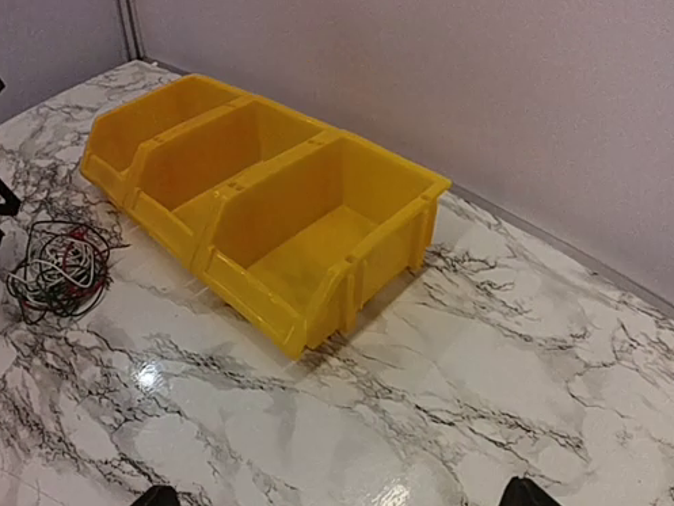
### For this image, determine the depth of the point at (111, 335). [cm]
The camera is 34.7 cm from the point at (111, 335).

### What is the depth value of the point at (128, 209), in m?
It's about 0.410 m away.

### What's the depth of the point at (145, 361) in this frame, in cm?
Maybe 32.9 cm.

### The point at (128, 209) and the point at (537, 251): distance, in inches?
About 15.3 in.

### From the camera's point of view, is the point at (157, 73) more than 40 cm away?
Yep.

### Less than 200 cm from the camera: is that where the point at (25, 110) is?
Yep.

